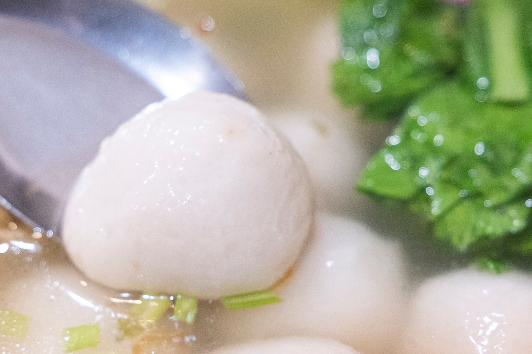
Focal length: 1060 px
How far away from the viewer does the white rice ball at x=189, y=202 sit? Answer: 144 millimetres
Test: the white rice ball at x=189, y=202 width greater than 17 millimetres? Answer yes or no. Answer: yes
